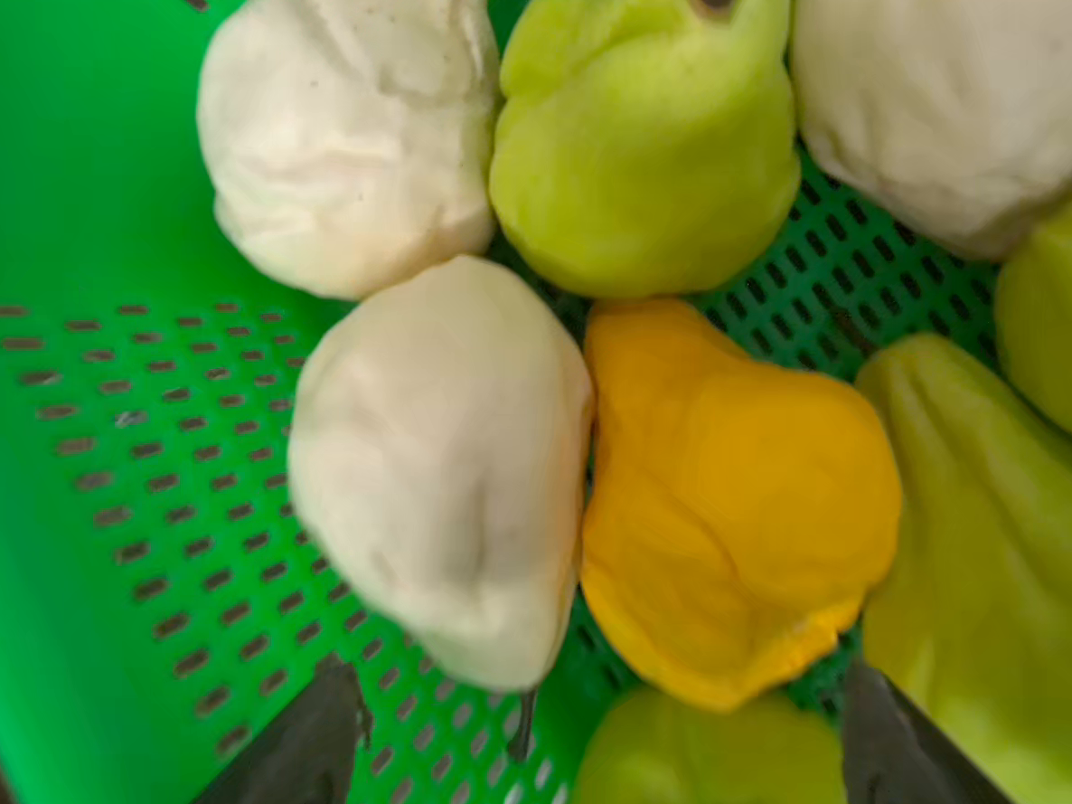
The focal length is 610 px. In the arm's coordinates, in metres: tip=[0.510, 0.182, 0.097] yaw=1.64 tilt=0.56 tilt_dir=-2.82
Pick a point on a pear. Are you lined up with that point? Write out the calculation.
Pear: at (646, 166)
Where the gripper would land: (618, 626)
Offset right in the image: about 0.007 m
Offset up in the image: about 0.085 m
Image right, in the arm's axes = (cos(yaw), sin(yaw)) = (cos(1.64), sin(1.64)) = (-0.069, 0.998)
Image up, in the arm's axes = (-sin(yaw), cos(yaw)) = (-0.998, -0.069)
Move = offset right * image right + offset up * image up = 0.007 * (-0.069, 0.998) + 0.085 * (-0.998, -0.069) = (-0.085, 0.001) m
New position = tip + move = (0.510, 0.182) + (-0.085, 0.001) = (0.425, 0.183) m
Length of the move = sqrt((-0.085)^2 + 0.001^2) = 0.085 m
Lined up (within 0.02 m)? 0.085 >= 0.02, so no
